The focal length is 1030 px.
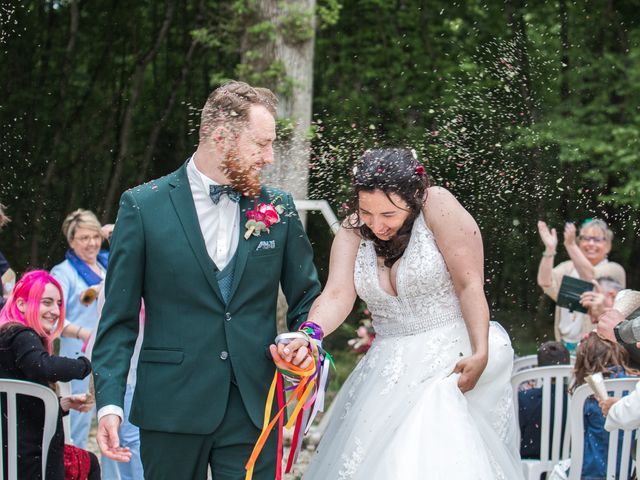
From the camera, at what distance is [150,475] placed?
10.7 feet

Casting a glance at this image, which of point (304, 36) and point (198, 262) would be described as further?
point (304, 36)

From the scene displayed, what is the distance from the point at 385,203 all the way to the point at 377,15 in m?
9.95

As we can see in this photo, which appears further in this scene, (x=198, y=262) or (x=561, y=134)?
(x=561, y=134)

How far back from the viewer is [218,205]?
337 centimetres

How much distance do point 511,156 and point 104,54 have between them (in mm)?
5781

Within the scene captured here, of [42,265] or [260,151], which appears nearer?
[260,151]

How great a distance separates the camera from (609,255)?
1279 centimetres

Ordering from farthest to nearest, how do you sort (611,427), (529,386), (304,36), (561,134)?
(561,134) > (304,36) > (529,386) > (611,427)

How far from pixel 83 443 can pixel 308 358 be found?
12.5 feet

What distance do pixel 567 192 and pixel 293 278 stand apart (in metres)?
9.57

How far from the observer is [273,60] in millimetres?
9039

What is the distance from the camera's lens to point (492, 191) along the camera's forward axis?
7539mm

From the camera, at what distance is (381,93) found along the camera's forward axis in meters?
12.7

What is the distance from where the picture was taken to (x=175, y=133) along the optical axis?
13.2 meters

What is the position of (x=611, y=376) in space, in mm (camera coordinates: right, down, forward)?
(1364, 639, 4828)

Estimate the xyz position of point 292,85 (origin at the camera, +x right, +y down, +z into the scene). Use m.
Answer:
(-0.24, -1.33, 8.91)

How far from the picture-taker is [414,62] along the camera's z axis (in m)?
12.9

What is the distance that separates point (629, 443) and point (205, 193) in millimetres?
2448

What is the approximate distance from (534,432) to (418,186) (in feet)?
7.09

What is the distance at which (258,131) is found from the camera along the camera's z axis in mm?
3268

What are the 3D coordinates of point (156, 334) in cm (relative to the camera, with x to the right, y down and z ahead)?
(-52, 30, 327)

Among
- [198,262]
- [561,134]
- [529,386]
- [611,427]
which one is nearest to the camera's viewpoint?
[198,262]
